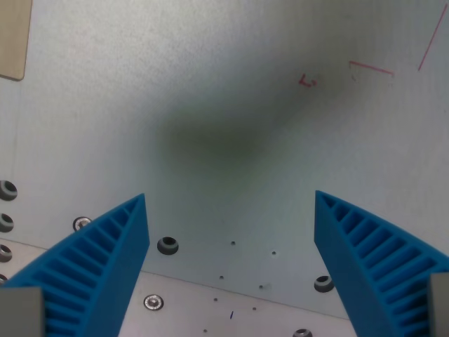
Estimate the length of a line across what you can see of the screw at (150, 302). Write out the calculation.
Actual span ≈ 1.8 cm
Endpoints: (143, 302), (163, 302)
Span in the image = 163 − 143 = 20 px
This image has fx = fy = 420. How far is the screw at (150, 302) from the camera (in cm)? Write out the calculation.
Depth = focal length × actual span ÷ span in the image = 420 × 1.8 ÷ 20 = 37.8 cm
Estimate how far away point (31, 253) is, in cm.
36.7
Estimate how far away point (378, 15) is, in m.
0.29
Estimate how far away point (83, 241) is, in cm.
12.2
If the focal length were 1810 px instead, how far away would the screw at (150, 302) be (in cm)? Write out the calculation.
Depth = focal length × actual span ÷ span in the image = 1810 × 1.8 ÷ 20 = 162.9 cm
